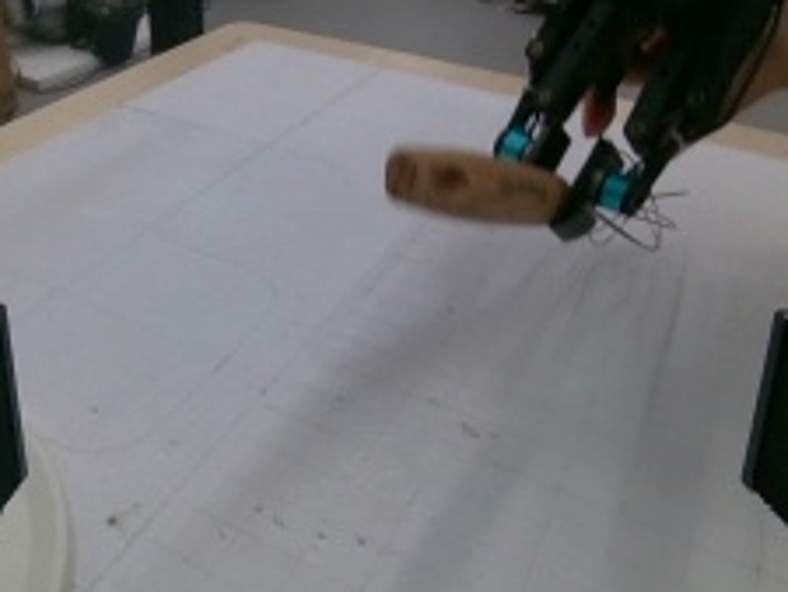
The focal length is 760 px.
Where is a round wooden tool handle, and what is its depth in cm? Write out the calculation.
Pixel: (464, 183)
Edges: (468, 219), (480, 157)
Size in the image = √((480 - 468)² + (219 - 157)²) = 63 px
True size ≈ 2.2 cm
Depth = focal length · true size / size in the image = 760 · 2.2 / 63 = 26.5 cm
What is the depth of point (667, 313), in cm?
39.7
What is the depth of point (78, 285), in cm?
38.8
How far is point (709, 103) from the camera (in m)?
0.269
